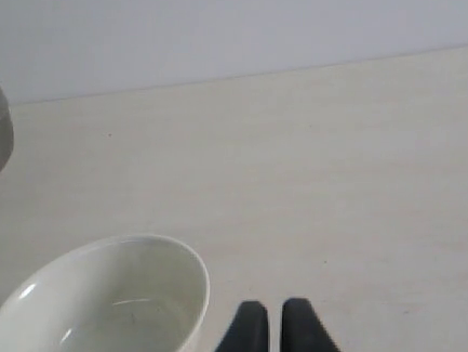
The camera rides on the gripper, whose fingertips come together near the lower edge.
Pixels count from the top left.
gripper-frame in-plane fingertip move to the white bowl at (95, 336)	left 0.114 metres / down 0.134 metres
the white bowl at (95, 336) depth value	0.347 metres
